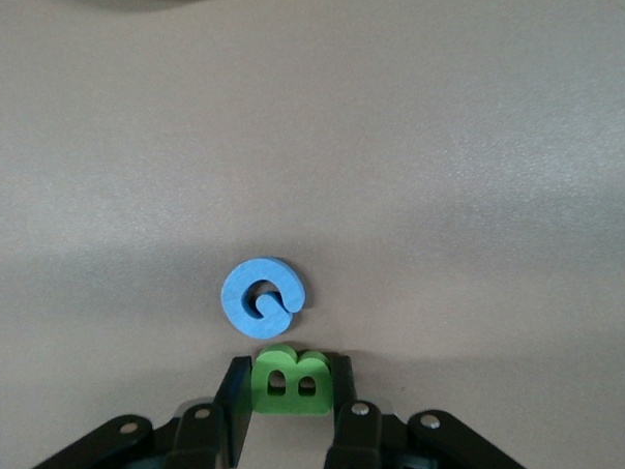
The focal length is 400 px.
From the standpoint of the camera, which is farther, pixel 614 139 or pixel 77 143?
pixel 77 143

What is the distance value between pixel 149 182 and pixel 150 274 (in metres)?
0.039

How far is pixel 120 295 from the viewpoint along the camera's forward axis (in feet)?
0.573

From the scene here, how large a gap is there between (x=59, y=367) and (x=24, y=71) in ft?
0.434

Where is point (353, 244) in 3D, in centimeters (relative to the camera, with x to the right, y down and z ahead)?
(1.6, 0.4, 16.1)

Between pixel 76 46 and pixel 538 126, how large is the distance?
0.195 meters

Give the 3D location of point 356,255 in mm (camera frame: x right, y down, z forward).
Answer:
(18, 8, 161)

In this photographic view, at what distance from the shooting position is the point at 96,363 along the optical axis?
177 mm

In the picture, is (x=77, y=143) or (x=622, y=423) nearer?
(x=622, y=423)

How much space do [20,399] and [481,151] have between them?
227 millimetres

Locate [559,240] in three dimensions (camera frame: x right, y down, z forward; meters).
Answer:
(0.094, 0.002, 0.150)

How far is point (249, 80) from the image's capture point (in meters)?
0.164

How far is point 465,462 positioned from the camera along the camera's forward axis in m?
0.092

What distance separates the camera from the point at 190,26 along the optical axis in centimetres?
16.6

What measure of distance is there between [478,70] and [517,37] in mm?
19

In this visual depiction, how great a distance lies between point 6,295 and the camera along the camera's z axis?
18.2 centimetres

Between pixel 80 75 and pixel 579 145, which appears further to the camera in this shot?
pixel 80 75

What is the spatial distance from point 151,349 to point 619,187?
0.650 ft

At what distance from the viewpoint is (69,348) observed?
0.586 feet

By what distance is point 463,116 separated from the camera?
0.154 m

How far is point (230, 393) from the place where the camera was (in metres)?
0.129
